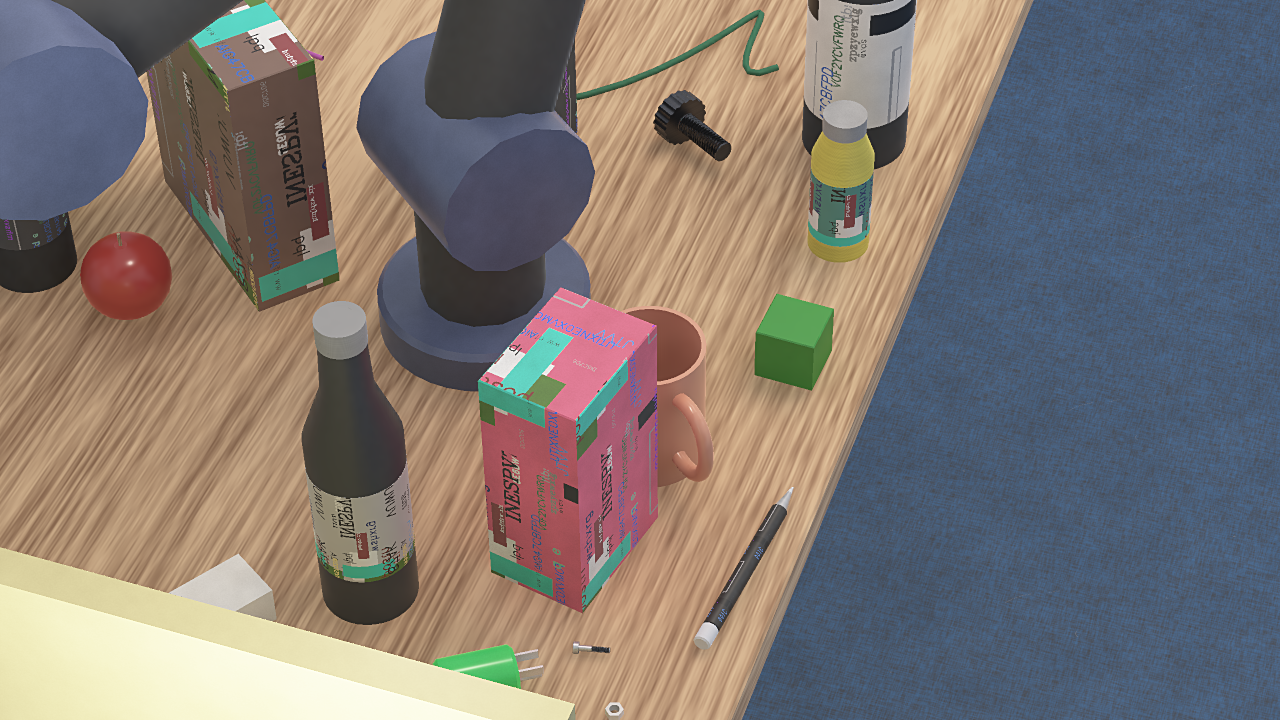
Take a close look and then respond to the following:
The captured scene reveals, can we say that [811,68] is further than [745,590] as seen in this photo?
Yes

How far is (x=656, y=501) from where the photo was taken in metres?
1.743

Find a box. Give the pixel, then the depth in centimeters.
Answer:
(249,151), 179.8 centimeters

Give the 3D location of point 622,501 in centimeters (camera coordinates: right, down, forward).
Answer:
(-1.1, 8.7, 169.0)

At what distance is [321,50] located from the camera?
2.099 meters

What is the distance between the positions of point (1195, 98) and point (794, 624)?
97.7cm

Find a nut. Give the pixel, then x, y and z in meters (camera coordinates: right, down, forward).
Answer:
(614,707), at (-0.015, 0.207, 1.644)

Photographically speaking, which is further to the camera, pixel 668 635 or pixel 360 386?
pixel 668 635

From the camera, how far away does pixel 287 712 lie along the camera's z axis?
1261 mm

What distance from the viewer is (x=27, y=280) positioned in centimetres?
190.2

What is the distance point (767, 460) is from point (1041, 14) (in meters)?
1.813

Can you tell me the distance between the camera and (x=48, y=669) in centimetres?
130.4

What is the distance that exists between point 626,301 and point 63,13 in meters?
0.561

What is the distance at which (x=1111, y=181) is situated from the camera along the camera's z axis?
325.2cm

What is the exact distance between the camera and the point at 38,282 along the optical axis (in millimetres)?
1905

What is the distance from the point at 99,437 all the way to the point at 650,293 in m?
0.386

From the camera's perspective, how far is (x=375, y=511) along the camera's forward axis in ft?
5.335

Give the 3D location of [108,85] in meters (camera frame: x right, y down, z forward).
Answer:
(-0.277, -0.143, 1.442)

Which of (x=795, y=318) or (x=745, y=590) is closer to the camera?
(x=745, y=590)
